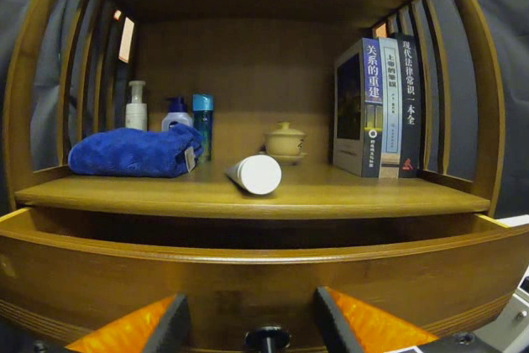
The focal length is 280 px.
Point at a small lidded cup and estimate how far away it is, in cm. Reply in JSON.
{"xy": [285, 140], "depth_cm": 46.7}
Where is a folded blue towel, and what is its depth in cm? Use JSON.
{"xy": [134, 150], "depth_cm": 32.9}
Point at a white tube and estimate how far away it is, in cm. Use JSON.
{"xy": [254, 173], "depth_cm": 24.6}
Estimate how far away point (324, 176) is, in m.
0.378
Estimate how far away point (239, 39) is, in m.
0.513
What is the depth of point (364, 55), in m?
0.344
